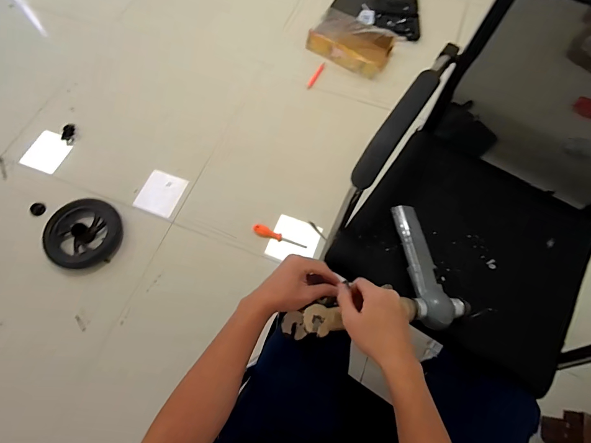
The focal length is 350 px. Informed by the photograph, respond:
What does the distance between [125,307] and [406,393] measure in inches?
39.87

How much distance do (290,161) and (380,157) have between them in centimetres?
70.4

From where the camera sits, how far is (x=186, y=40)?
4.753ft

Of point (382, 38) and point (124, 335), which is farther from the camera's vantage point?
point (382, 38)

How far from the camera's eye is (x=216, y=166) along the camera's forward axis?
4.367 feet

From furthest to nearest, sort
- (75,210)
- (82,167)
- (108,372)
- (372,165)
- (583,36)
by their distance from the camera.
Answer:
(583,36) → (82,167) → (75,210) → (108,372) → (372,165)

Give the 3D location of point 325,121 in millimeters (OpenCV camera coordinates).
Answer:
(117, -392, 1370)

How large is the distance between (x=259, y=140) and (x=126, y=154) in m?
0.572

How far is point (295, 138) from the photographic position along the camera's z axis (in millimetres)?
1300

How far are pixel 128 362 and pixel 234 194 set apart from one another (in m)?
0.660

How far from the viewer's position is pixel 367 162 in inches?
25.51

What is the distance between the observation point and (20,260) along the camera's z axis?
3.862ft

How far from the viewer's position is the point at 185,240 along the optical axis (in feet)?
4.066

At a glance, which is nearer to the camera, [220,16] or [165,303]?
[165,303]

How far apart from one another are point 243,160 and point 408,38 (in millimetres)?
1022

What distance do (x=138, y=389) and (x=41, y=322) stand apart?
38.3cm

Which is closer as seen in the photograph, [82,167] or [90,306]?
[90,306]

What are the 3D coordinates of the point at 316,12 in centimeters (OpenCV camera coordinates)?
(10.5, -104.2, 173.7)

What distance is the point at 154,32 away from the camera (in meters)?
1.408

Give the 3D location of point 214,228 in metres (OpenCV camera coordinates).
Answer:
(-0.297, 0.026, 1.266)

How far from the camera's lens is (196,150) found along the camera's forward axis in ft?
4.657

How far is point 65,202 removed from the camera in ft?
4.302

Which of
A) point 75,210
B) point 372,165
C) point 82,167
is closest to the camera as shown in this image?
point 372,165
